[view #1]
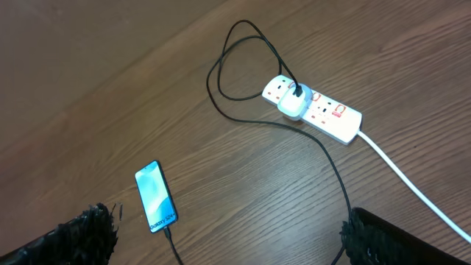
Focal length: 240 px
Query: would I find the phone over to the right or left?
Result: Left
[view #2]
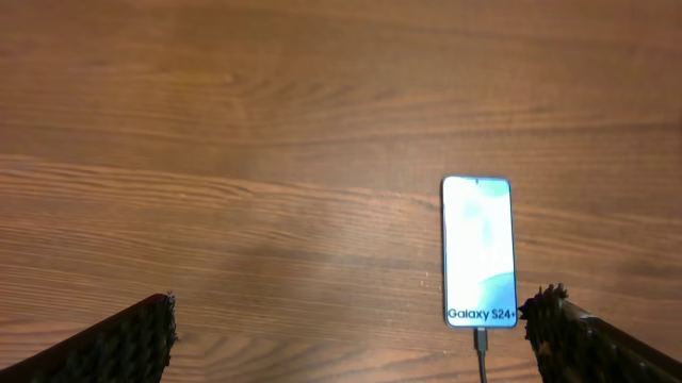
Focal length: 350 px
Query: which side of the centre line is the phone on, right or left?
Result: Right
